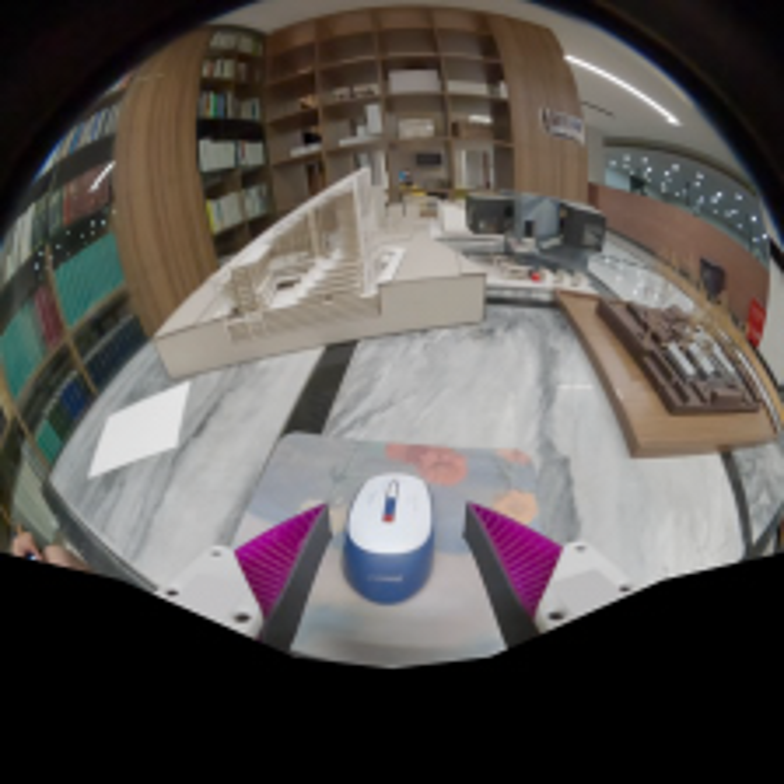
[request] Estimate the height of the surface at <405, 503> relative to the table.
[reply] Approximately 1.2 inches
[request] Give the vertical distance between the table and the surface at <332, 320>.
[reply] Approximately 1.5 inches
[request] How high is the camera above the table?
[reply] Approximately 9.2 inches
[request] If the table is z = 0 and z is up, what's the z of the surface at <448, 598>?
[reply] Approximately 0.0 inches
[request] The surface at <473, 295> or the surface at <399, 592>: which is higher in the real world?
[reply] The surface at <473, 295>
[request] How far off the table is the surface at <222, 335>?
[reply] Approximately 2.1 inches
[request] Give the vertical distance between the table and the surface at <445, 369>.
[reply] Approximately 0.0 inches
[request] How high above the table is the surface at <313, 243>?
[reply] Approximately 5.4 inches
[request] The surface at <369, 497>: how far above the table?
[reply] Approximately 1.2 inches
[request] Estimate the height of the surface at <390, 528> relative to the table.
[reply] Approximately 1.4 inches
